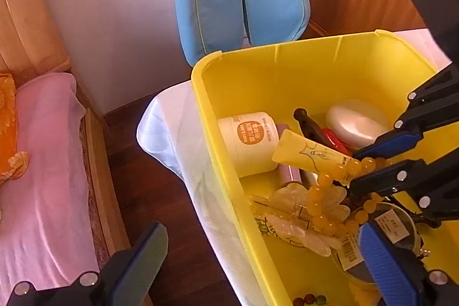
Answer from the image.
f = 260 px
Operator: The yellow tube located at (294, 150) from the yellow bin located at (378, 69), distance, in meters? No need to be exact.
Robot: 0.17 meters
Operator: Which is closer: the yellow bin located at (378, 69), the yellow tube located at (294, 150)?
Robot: the yellow tube
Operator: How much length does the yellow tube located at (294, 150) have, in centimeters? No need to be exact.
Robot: 4 centimeters
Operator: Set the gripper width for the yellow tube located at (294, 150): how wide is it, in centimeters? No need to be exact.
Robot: 2 centimeters
